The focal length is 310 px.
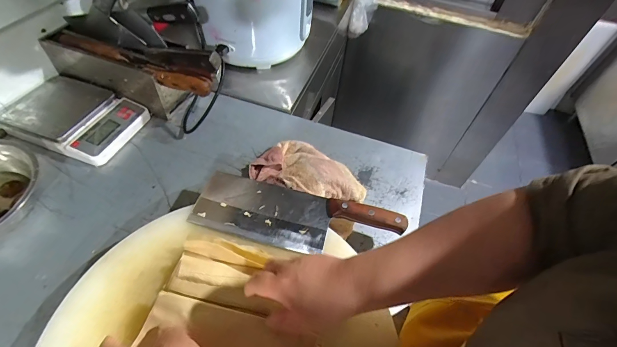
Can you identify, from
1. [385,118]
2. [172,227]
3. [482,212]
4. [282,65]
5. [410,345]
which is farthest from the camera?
[385,118]

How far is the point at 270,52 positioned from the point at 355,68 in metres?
0.870

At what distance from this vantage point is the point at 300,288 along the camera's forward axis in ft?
1.005

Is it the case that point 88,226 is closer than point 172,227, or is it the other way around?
point 172,227

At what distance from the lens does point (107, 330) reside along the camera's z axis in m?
0.363

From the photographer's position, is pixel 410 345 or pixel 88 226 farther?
pixel 88 226

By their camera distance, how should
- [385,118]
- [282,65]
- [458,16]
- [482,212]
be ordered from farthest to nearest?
[385,118] > [458,16] > [282,65] > [482,212]

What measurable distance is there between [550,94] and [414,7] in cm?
153.3

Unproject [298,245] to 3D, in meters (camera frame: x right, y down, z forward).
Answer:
(-0.015, 0.105, 0.450)

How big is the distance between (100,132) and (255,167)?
0.977 ft

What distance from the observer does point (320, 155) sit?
1.907 feet

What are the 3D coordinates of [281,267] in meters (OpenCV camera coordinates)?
(-0.029, 0.102, 0.333)

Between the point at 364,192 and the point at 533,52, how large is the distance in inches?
39.35

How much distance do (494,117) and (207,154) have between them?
129.5 cm

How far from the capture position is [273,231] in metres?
0.456

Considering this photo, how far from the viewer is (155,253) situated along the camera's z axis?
0.423 m

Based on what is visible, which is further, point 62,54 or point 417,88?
point 417,88

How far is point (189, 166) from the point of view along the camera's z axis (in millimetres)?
579

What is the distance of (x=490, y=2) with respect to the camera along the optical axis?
1076 millimetres

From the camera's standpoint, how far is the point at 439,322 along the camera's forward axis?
1.188ft

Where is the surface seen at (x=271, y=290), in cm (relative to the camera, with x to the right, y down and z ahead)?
(-3.8, 12.0, 31.5)

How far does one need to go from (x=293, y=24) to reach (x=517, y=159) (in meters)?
1.528

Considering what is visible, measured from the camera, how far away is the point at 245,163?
59.5 centimetres
